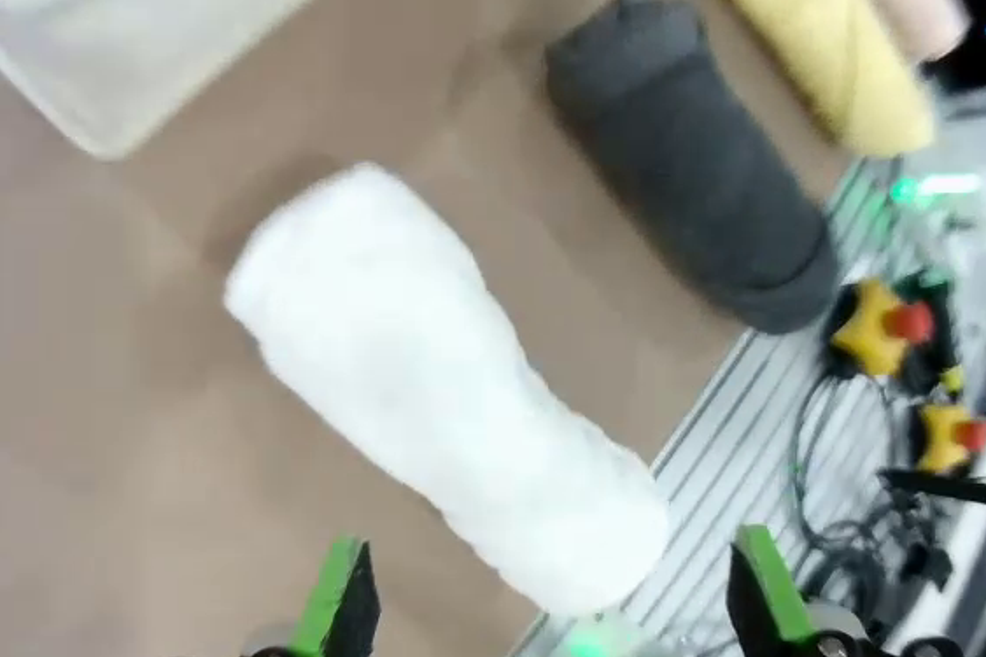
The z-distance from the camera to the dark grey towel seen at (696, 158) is 0.285m.
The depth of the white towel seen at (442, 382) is 0.226m.
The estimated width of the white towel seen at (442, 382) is 0.074m.
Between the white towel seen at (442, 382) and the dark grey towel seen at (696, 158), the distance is 0.163m.
